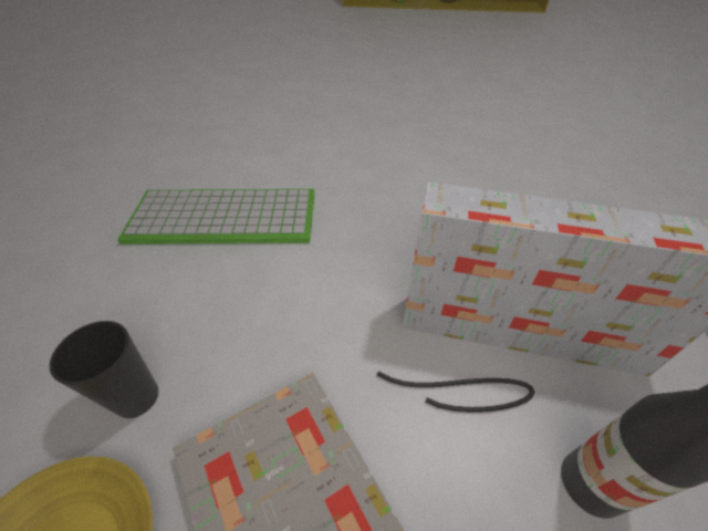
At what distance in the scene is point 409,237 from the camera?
61.7 cm

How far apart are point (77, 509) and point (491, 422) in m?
0.418

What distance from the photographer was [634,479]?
0.954ft

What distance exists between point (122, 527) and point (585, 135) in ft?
3.343

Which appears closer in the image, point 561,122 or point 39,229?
point 39,229

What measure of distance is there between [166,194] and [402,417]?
0.541 meters

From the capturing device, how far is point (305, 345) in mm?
481

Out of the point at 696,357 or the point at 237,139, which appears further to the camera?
the point at 237,139

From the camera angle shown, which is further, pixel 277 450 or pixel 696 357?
pixel 696 357

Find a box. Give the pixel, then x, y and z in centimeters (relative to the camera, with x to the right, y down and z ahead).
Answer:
[559, 278], at (20.2, 1.3, 37.4)

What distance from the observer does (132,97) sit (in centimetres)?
96.8

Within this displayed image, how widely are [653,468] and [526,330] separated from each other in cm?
18.6

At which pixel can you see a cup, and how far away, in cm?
(97, 354), 39.9 cm

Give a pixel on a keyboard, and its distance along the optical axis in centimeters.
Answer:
[221,217], 62.5 centimeters

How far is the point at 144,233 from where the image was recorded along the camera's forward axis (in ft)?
1.967

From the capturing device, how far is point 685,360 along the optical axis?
18.41 inches

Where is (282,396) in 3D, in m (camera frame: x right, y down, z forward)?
(-0.078, 0.143, 0.414)

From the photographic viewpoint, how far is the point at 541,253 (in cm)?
35.8

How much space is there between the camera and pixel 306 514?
13.39 inches

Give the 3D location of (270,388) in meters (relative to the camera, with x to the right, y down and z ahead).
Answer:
(-0.097, 0.143, 0.442)
